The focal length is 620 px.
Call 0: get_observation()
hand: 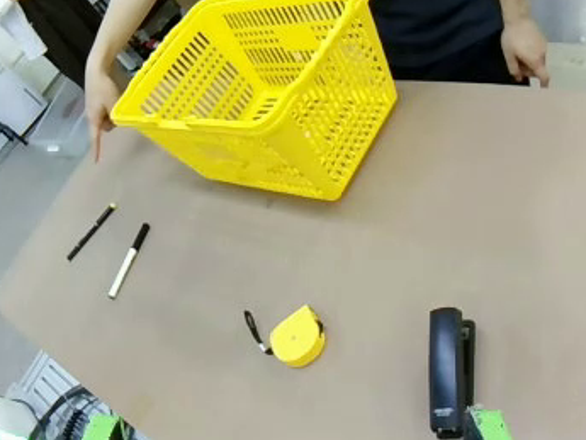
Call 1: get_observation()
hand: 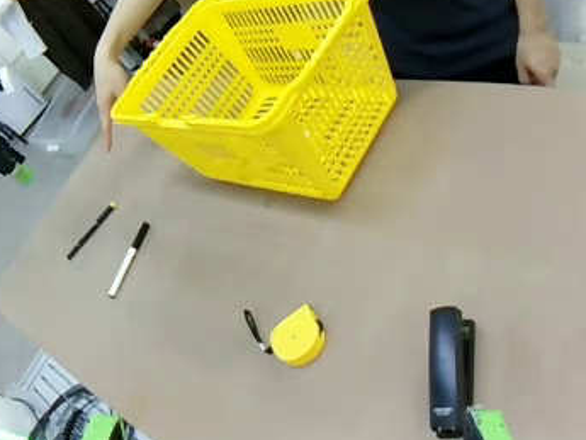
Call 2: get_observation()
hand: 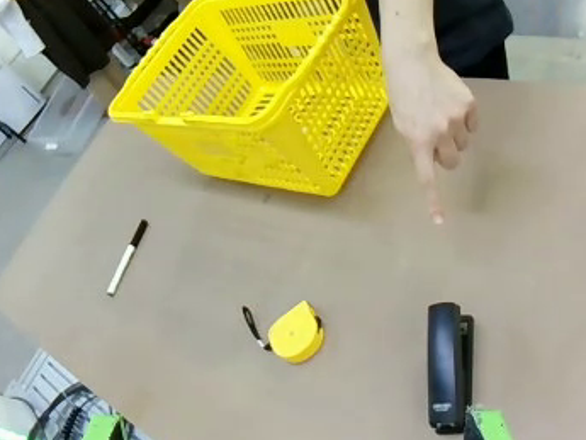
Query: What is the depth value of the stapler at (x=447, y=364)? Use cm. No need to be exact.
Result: 53
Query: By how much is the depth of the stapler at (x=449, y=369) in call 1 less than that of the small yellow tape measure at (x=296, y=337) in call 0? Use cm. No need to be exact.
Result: 15
